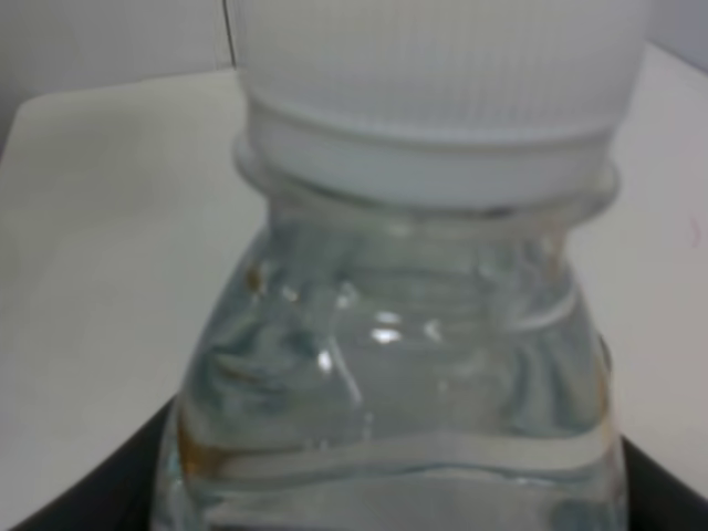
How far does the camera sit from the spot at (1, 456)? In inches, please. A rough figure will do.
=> 12 in
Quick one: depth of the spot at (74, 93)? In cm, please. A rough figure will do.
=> 60 cm
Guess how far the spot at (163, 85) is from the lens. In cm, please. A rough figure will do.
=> 61 cm
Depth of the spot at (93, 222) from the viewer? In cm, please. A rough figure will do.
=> 44 cm
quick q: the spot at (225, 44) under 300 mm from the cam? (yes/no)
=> no
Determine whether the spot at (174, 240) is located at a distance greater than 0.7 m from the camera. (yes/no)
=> no
